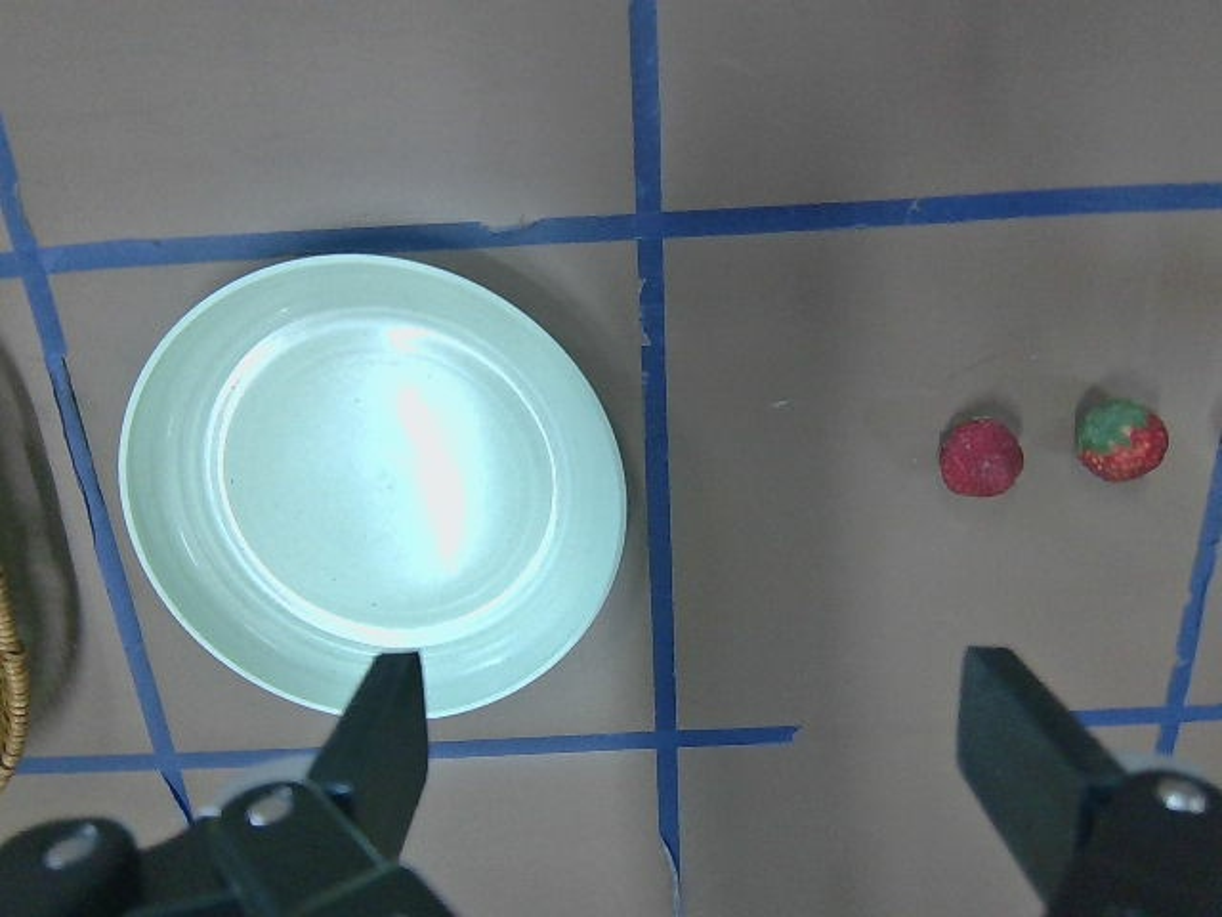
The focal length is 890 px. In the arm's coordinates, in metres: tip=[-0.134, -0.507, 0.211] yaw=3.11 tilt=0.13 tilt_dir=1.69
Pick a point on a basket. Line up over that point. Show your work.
Basket: pixel (14, 669)
Spot straight below the gripper: (655, 379)
Gap right in the picture ~ -0.262 m
Gap up in the picture ~ -0.106 m
Picture right, in the arm's axes = (cos(yaw), sin(yaw)) = (cos(3.11), sin(3.11)) = (-1.000, 0.032)
Picture up, in the arm's axes = (-sin(yaw), cos(yaw)) = (-0.032, -1.000)
Move = gap right * picture right + gap up * picture up = -0.262 * (-1.000, 0.032) + (-0.106) * (-0.032, -1.000) = (0.265, 0.098) m
Goal = tip + move = (-0.134, -0.507) + (0.265, 0.098) = (0.131, -0.409) m
Distance to move = sqrt(0.265**2 + 0.098**2) = 0.283 m
Lined up already (within 0.02 m)? 0.283 >= 0.02, so no
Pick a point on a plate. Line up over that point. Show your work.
Plate: pixel (371, 467)
Spot straight below the gripper: (655, 379)
Gap right in the picture ~ -0.116 m
Gap up in the picture ~ -0.034 m
Picture right, in the arm's axes = (cos(yaw), sin(yaw)) = (cos(3.11), sin(3.11)) = (-1.000, 0.032)
Picture up, in the arm's axes = (-sin(yaw), cos(yaw)) = (-0.032, -1.000)
Move = gap right * picture right + gap up * picture up = -0.116 * (-1.000, 0.032) + (-0.034) * (-0.032, -1.000) = (0.117, 0.030) m
Goal = tip + move = (-0.134, -0.507) + (0.117, 0.030) = (-0.017, -0.477) m
Distance to move = sqrt(0.117**2 + 0.030**2) = 0.121 m
Lined up already (within 0.02 m)? 0.121 >= 0.02, so no
